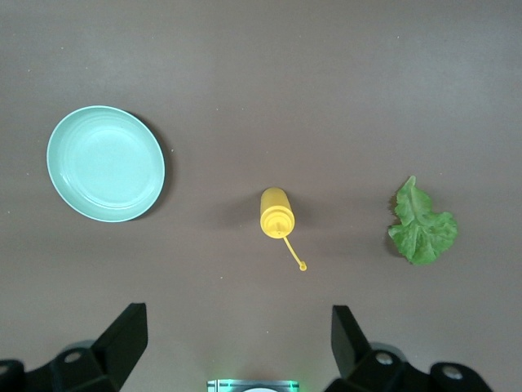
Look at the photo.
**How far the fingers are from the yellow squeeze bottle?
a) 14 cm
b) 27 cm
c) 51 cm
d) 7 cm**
b

